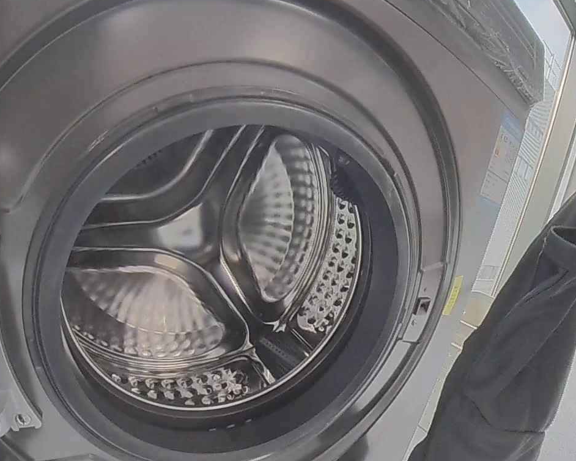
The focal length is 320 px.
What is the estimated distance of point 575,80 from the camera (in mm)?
1438

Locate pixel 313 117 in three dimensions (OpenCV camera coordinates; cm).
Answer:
(1.5, -7.7, 22.0)

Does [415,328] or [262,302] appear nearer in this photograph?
[415,328]

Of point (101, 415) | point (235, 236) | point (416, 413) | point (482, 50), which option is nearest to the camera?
point (101, 415)

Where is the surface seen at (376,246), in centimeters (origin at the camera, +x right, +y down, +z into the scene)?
(9.0, 1.5, 32.0)

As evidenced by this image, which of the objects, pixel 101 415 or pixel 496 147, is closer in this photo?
pixel 101 415

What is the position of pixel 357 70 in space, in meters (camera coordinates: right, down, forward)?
(0.045, -0.120, 0.229)

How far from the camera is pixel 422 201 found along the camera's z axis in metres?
0.30

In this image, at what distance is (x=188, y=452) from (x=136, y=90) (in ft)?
0.91

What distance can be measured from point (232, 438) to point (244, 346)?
0.31 metres

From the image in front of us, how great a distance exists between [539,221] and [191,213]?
194.6cm

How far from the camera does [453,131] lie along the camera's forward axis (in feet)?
0.92

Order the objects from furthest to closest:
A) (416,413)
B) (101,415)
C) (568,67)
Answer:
(568,67) > (416,413) > (101,415)

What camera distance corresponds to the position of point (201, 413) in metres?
0.32

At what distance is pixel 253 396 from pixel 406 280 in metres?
0.23

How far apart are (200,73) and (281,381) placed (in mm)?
331

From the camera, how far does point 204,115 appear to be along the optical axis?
19.1cm

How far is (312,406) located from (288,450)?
57 millimetres

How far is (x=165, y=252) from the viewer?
0.49m

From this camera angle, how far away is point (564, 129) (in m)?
1.48

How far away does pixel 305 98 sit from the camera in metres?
0.22

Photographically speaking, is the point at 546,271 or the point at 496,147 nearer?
the point at 546,271

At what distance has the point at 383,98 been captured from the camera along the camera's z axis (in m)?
0.24
